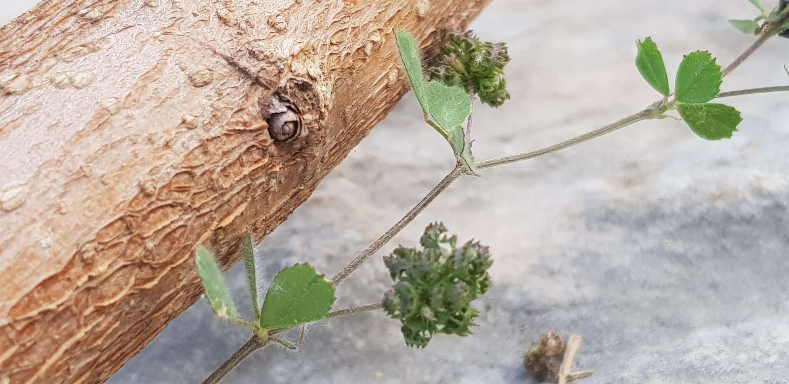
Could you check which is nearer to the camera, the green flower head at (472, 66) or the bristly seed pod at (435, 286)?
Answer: bristly seed pod
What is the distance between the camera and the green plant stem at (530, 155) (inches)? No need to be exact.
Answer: 4
